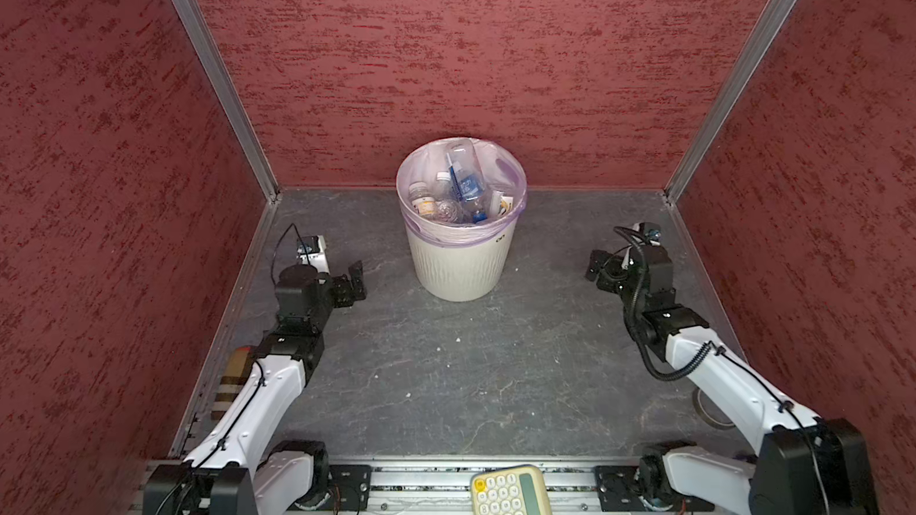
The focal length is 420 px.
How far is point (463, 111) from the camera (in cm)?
105.7
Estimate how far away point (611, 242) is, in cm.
112.5
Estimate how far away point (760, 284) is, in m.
0.924
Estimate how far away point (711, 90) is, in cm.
101.9
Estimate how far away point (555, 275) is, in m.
1.067
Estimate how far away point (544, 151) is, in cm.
116.0
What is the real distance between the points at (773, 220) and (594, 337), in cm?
44.8
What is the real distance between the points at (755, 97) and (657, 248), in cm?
54.4
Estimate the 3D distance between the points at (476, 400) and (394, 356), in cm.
20.2
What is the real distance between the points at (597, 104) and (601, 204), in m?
0.303
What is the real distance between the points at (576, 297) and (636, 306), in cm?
36.5
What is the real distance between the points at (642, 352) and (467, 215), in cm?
42.3
